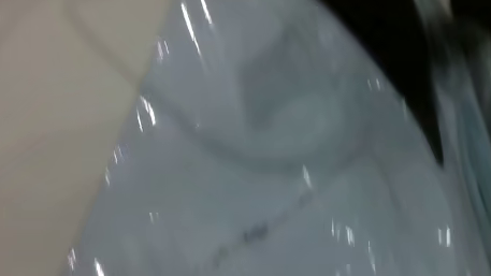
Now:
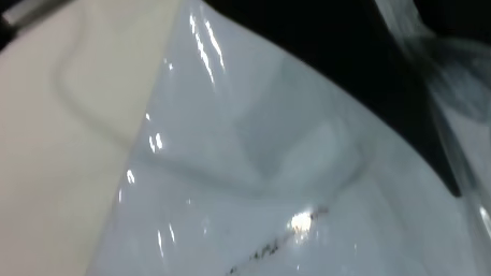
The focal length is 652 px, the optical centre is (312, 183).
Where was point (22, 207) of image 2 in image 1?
[47, 206]
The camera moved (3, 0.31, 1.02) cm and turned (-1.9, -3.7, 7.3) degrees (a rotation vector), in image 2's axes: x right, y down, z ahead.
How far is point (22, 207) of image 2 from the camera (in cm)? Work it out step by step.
In image 1: (47, 206)
Lens distortion: small
Without the rotation = (47, 206) rotated by (1.9, 3.7, -7.3) degrees = (99, 214)
Parallax in x = 99 - 22 = 77 px
Pixels from centre = 99 - 312 = -213 px
Depth = (focal length * move right - pixels from centre * move ahead) / parallax = (652 * 3 - (-213) * 1.02) / 77 = (1956 - (-217.26)) / 77 = 2173.26 / 77 = 28.2 cm
